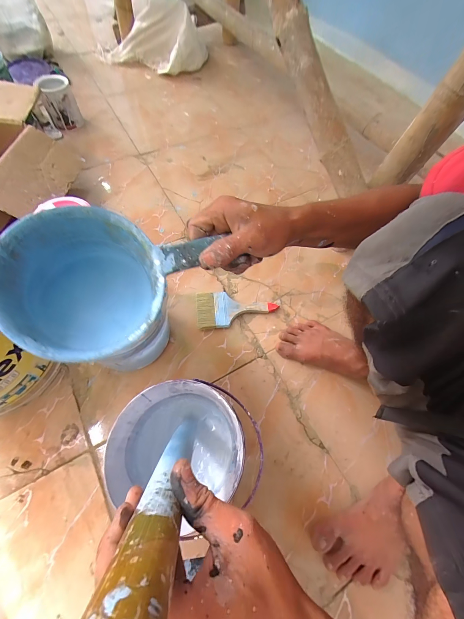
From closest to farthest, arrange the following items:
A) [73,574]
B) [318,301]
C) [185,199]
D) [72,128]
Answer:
[73,574]
[318,301]
[185,199]
[72,128]

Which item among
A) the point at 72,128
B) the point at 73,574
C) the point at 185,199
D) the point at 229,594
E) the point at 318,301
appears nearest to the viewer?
the point at 229,594

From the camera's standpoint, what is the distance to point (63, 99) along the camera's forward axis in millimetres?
908

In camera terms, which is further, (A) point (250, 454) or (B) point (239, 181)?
(B) point (239, 181)

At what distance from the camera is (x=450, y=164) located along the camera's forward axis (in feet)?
0.99

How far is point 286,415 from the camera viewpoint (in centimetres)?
55.9

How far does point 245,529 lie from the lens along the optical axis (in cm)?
17.1

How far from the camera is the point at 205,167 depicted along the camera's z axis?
0.92m

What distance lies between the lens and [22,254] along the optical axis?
236 millimetres

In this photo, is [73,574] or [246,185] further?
[246,185]

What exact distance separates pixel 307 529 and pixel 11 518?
0.52 m

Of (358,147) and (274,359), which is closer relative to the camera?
(274,359)

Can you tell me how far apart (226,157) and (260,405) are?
843 mm

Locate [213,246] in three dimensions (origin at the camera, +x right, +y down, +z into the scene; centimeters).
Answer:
(-1.9, -6.4, 27.0)

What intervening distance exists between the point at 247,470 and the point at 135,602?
1.509ft

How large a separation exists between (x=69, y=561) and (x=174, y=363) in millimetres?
365

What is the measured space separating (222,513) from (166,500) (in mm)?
40

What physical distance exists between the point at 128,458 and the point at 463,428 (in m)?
0.47

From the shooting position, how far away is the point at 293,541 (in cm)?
46.9

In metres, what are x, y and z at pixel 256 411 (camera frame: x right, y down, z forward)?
(0.051, 0.217, 0.560)

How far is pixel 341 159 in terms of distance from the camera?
1.730ft

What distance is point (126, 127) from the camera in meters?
1.01

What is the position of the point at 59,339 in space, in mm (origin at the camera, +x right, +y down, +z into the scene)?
(-171, 30, 262)
